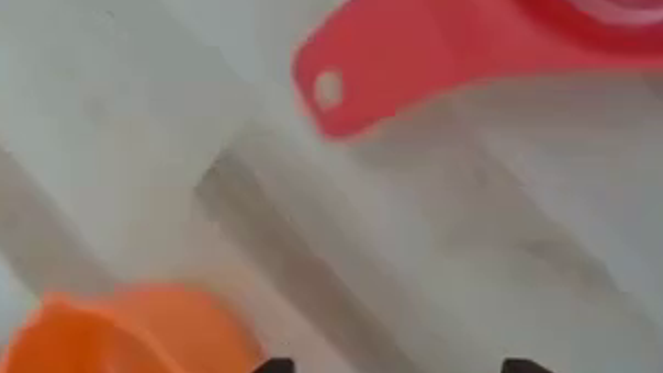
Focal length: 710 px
**Question:** Estimate depth: pixel x=170, y=181. Measure in cm.
**Answer:** 26.7

**Question:** If you measured straight from pixel x=9, y=332 to pixel x=170, y=181 with a ruler, what would you get? Measure in cm.
**Answer:** 11.3

**Question:** Depth reading at pixel x=336, y=290? Measure in cm.
**Answer:** 24.7

**Question:** Which of these is closer to the viewer: pixel x=301, y=148 or pixel x=9, y=332?
**Answer:** pixel x=301, y=148

**Question:** How much is the distance from pixel x=279, y=130 to pixel x=336, y=290? Measure in cm.
**Answer:** 5.9

**Question:** I'm trying to figure out if pixel x=187, y=198 or pixel x=459, y=233 is closer to the camera. Which?
**Answer:** pixel x=459, y=233

**Question:** depth from camera for pixel x=279, y=130
Measure in cm.
**Answer:** 24.8

**Question:** how far between pixel x=187, y=198 and pixel x=459, y=233
Measure in cm.
**Answer:** 10.2

